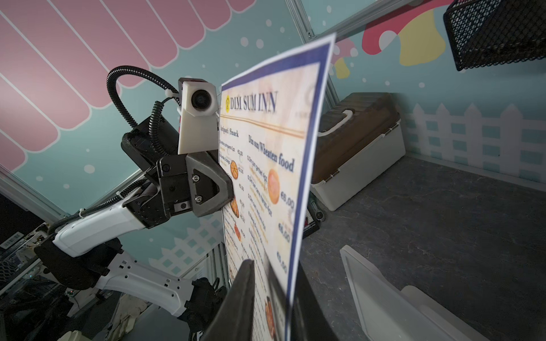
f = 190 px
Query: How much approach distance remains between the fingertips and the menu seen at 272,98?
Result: Approx. 0.019 meters.
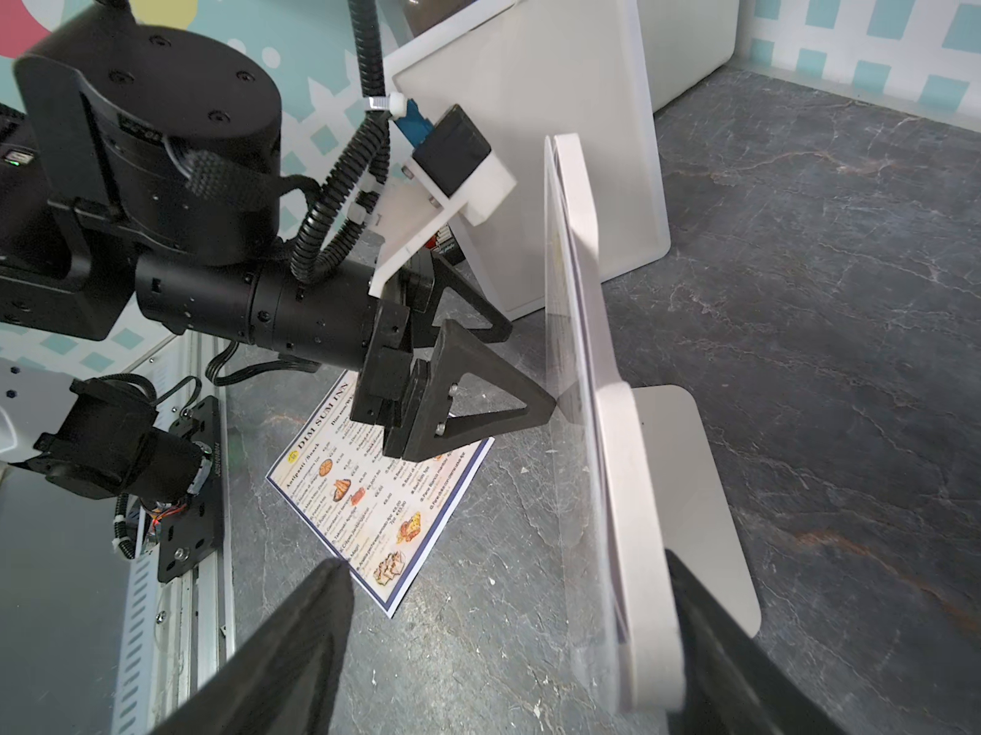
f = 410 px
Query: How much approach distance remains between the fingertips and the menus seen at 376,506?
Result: Approx. 0.202 meters.
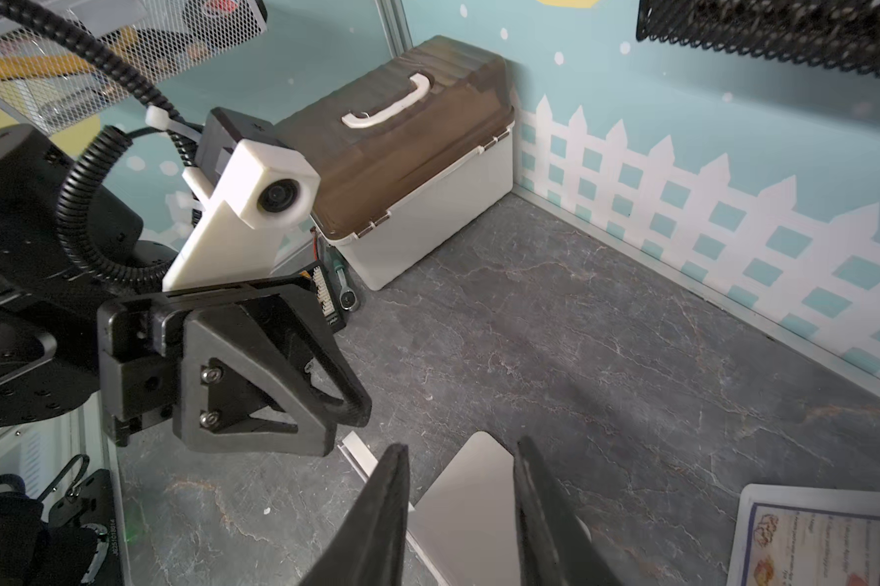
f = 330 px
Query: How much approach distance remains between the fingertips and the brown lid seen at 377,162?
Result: Approx. 0.371 meters.
